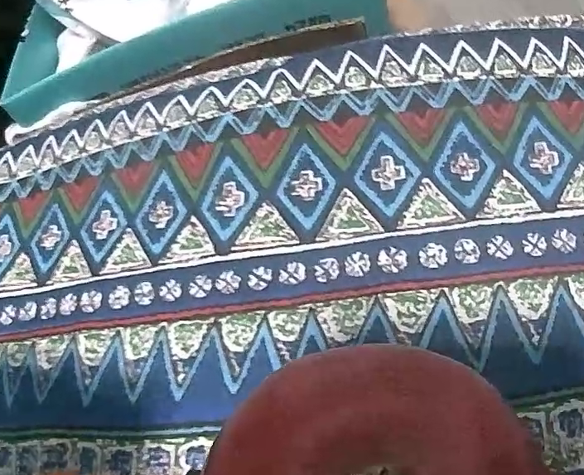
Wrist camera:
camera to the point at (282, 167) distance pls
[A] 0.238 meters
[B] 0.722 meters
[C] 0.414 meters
A
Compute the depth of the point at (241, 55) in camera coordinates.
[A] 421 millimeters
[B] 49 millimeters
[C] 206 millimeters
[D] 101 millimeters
A
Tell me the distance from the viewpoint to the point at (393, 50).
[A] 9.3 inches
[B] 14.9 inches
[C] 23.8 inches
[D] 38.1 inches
A
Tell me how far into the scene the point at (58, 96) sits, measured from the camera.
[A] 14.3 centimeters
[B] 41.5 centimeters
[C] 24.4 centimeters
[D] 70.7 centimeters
B
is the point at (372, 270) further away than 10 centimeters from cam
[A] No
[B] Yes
B
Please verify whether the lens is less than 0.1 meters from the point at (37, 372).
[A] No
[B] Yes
A
